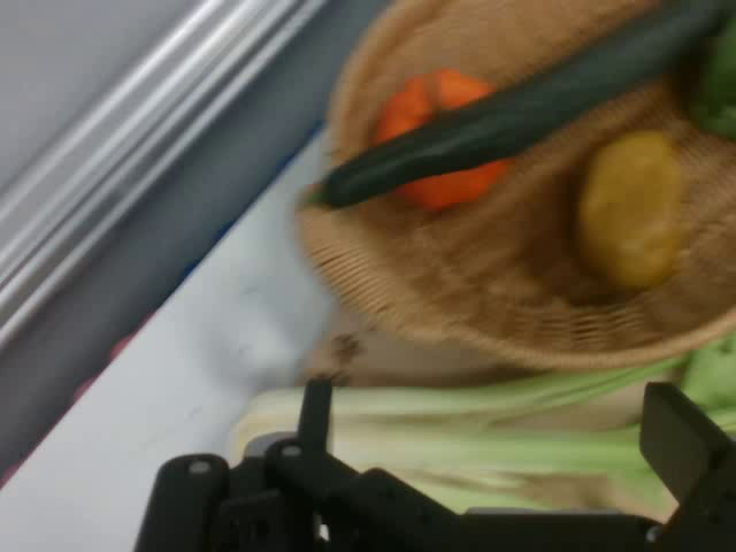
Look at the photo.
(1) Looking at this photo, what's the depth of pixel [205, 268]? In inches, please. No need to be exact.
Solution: about 17in
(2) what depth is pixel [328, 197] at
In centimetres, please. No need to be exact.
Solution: about 35cm
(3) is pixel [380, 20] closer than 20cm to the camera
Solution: no
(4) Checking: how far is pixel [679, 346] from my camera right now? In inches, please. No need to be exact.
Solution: about 14in
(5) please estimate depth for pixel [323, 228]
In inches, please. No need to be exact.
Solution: about 14in
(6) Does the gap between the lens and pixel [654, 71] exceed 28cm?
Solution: yes
